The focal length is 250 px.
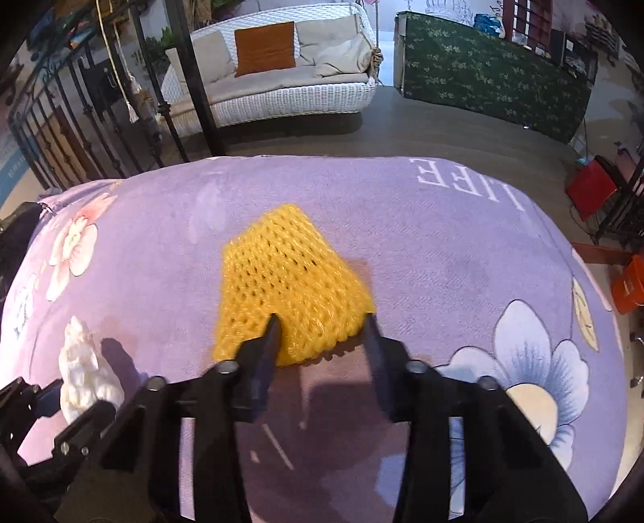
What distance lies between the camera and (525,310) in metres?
0.116

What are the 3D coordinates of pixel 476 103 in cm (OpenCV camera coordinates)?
(119.6, -123.9, 137.4)

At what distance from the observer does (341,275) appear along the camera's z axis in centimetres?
11.9

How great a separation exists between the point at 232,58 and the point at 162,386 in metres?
1.703

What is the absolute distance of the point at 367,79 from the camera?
82.4 centimetres

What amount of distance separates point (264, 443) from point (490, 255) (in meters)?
0.177

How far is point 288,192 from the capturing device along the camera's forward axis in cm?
17.3

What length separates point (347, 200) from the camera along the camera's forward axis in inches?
6.55

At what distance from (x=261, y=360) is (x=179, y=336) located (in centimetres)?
8.6

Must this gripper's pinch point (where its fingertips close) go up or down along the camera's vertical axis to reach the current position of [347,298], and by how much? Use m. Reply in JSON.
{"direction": "up", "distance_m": 0.020}

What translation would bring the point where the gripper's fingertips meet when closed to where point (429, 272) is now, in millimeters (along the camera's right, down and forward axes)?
(61, -30, 8)

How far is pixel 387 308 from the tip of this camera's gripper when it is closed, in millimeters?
35

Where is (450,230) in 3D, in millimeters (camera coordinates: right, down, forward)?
(84, -20, 150)

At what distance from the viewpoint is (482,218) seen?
0.505ft

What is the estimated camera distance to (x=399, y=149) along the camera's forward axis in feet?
3.621

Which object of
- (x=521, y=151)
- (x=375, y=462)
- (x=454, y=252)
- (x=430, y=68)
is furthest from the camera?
(x=430, y=68)

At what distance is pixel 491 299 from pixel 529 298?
3.2 centimetres

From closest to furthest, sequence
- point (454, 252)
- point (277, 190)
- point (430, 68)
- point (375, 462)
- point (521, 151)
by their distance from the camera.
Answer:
1. point (375, 462)
2. point (454, 252)
3. point (277, 190)
4. point (521, 151)
5. point (430, 68)

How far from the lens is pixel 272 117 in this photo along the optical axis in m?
0.962

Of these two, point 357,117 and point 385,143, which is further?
point 357,117

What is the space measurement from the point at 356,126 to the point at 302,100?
470mm

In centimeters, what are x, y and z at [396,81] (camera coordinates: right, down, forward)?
(60.1, -149.2, 159.5)

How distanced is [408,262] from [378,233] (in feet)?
0.086

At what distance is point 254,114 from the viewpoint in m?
0.945

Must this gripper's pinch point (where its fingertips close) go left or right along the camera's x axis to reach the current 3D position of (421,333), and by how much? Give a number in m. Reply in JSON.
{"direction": "right", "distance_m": 0.051}

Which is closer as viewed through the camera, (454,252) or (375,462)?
(375,462)

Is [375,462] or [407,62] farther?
[407,62]
